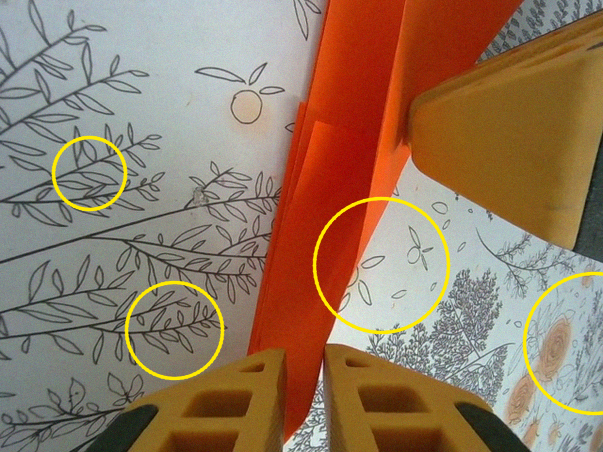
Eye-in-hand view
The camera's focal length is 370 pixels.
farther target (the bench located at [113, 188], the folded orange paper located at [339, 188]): The folded orange paper
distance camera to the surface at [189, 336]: 0.091 meters
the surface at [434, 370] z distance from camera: 0.154 meters
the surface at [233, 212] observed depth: 0.092 meters
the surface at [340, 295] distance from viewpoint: 0.106 meters
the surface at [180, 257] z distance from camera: 0.087 meters
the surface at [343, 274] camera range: 0.106 meters
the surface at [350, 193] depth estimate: 0.104 meters
